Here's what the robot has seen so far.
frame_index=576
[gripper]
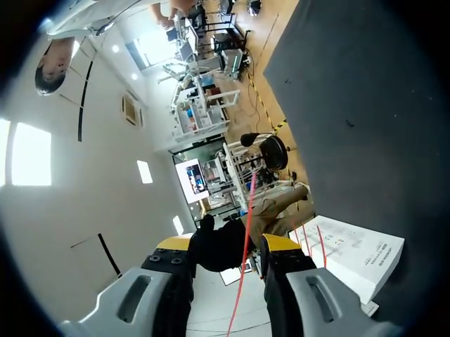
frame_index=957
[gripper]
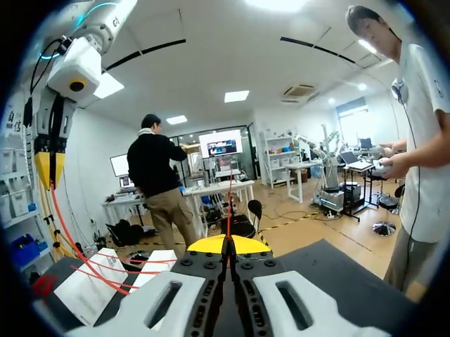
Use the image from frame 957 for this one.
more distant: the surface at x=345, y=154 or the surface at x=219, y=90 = The surface at x=219, y=90.
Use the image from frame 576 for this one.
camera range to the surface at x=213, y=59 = 2.0 m.
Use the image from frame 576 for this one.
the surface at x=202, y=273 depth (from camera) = 3.6 m.
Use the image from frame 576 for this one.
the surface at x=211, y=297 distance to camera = 2.5 m.
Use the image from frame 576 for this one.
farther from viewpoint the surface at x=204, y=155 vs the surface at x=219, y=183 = The surface at x=204, y=155.
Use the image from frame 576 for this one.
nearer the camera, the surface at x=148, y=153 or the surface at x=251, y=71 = The surface at x=251, y=71.
